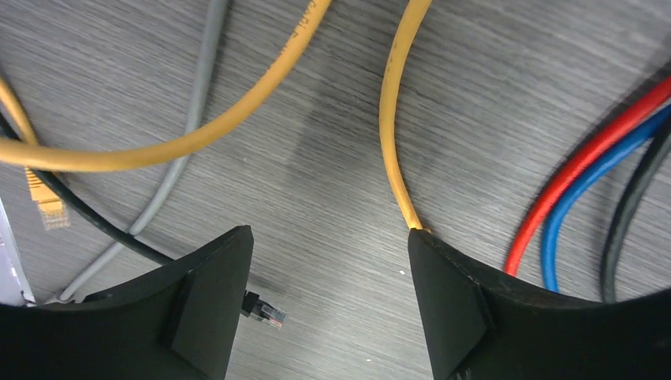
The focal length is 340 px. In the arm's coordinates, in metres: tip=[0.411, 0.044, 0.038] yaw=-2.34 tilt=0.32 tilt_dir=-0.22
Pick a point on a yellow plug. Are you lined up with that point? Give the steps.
Yellow plug: pixel (52, 207)
Going straight down, the gripper lands at: (337, 200)
Error right in the image ~ -0.163 m
Error up in the image ~ -0.017 m
Image right, in the arm's axes = (cos(yaw), sin(yaw)) = (cos(-2.34), sin(-2.34)) = (-0.696, -0.718)
Image up, in the arm's axes = (-sin(yaw), cos(yaw)) = (0.718, -0.696)
Move = error right * image right + error up * image up = -0.163 * (-0.696, -0.718) + (-0.017) * (0.718, -0.696) = (0.101, 0.129) m
New position = tip + move = (0.411, 0.044) + (0.101, 0.129) = (0.512, 0.173) m
Distance to move = sqrt(0.101**2 + 0.129**2) = 0.164 m
Lined up (within 0.02 m)? 0.164 >= 0.02, so no
